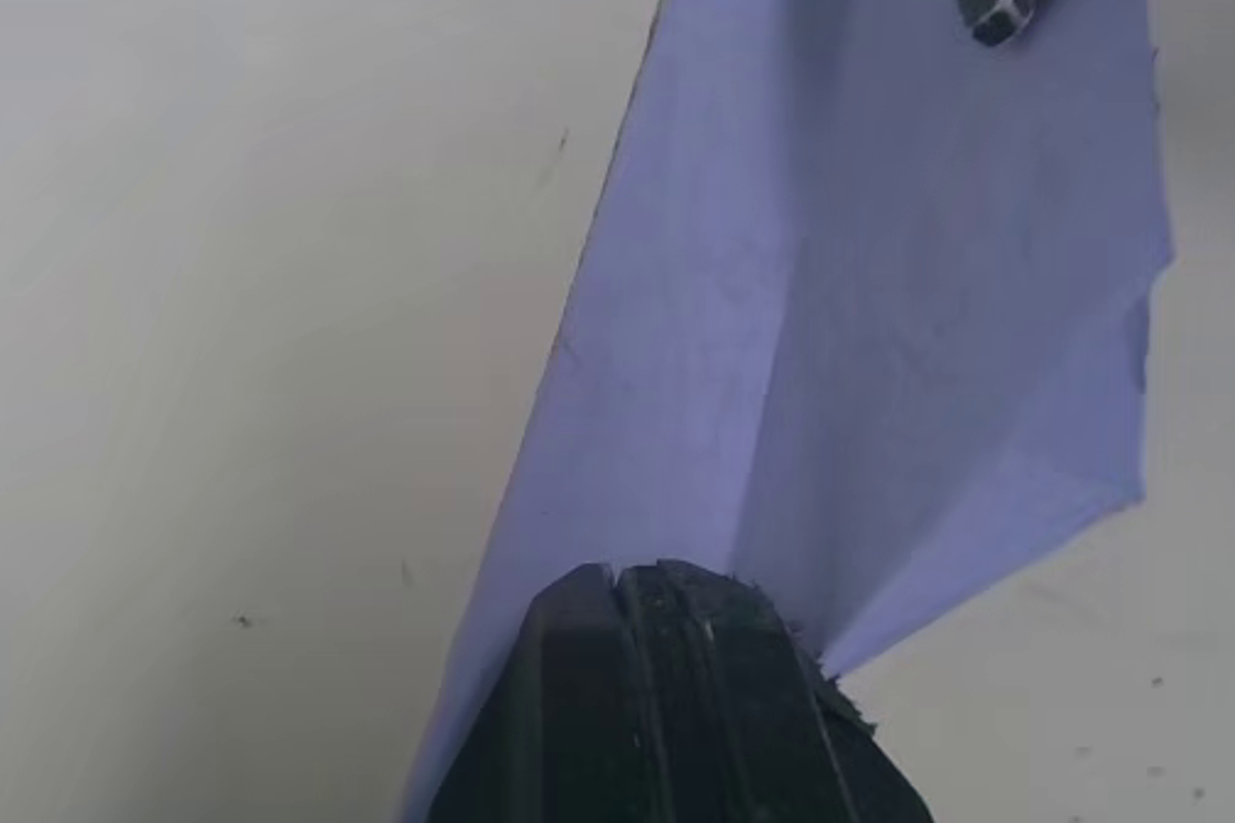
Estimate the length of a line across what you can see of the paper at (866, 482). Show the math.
Real span ≈ 5.9 cm
Edges: (545, 375), (1054, 545)
Span in pixels = √((1054 - 545)² + (545 - 375)²) = 537 px
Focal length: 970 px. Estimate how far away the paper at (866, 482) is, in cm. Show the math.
Distance from the camera = focal length × real span / span in pixels = 970 × 5.9 / 537 = 10.7 cm
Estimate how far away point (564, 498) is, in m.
0.11
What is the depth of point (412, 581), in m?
0.10
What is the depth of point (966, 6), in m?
0.10
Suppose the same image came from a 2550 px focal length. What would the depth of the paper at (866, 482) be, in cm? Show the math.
Distance from the camera = focal length × real span / span in pixels = 2550 × 5.9 / 537 = 28.0 cm
